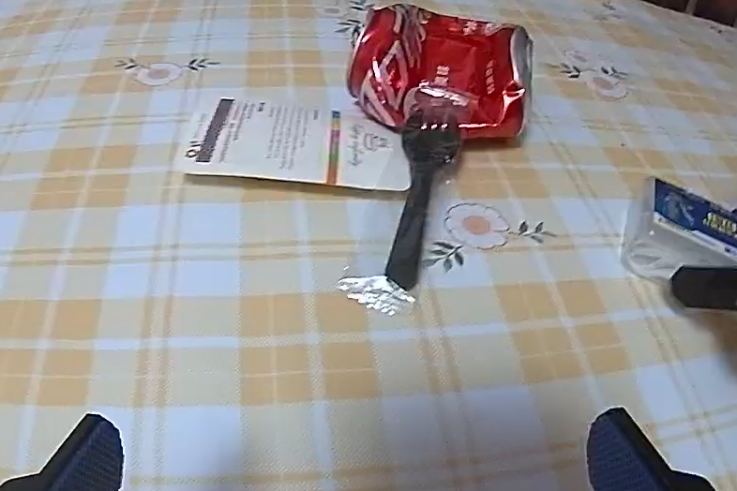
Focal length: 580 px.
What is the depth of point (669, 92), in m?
0.41
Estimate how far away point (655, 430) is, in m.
0.20
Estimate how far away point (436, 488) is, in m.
0.18
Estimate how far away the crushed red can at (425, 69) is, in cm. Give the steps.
Real size ≈ 9.5 cm
Edge pixels: (352, 58), (530, 86)
Size in pixels = √((530 − 352)² + (86 − 58)²) = 180 px
Depth = focal length × real size ÷ size in pixels = 580 × 9.5 ÷ 180 = 30.6 cm
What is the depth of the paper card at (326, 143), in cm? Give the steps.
Real size ≈ 10.6 cm
Edge pixels: (191, 131), (402, 150)
Size in pixels = √((402 − 191)² + (150 − 131)²) = 212 px
Depth = focal length × real size ÷ size in pixels = 580 × 10.6 ÷ 212 = 29.0 cm
